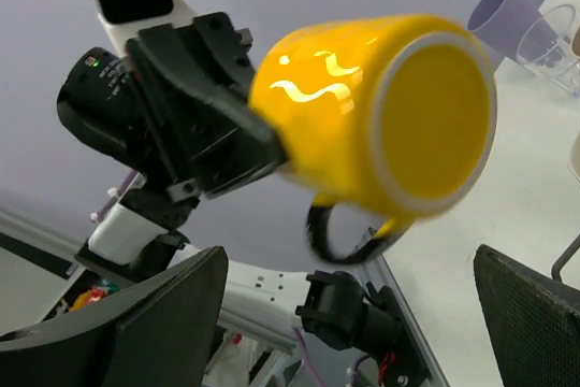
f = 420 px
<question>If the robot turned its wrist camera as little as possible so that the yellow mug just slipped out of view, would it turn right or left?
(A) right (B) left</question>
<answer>(B) left</answer>
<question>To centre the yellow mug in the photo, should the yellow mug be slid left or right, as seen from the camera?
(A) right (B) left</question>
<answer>(B) left</answer>
